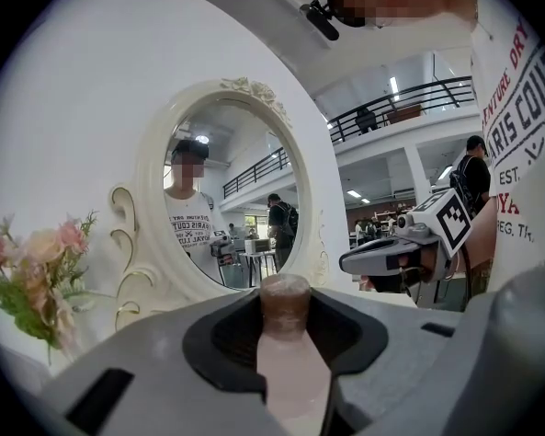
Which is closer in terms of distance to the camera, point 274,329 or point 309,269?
point 274,329

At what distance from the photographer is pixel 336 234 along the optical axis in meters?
0.720

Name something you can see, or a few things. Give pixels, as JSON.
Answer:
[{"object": "small container", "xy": [288, 374]}, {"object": "railed balcony", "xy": [400, 101]}]

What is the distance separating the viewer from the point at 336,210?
0.789 m

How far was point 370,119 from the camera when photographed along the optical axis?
236.8 cm

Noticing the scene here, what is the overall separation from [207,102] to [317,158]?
1.791 ft

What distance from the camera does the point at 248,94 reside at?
35.4 cm

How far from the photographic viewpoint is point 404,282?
6.14 inches

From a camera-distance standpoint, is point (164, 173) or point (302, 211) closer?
point (164, 173)

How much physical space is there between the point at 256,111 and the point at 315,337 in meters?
0.577

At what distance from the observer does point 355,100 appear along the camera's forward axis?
310.8 cm

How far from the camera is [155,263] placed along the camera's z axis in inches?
7.05

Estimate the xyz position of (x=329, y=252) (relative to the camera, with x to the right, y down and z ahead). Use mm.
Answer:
(261, 159, 596)

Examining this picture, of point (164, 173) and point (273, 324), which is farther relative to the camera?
point (164, 173)

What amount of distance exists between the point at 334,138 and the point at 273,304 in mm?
3971

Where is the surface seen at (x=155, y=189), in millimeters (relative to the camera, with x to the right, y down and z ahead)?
(-192, -47, 191)

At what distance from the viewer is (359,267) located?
0.162 meters

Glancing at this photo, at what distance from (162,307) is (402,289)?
0.395 m
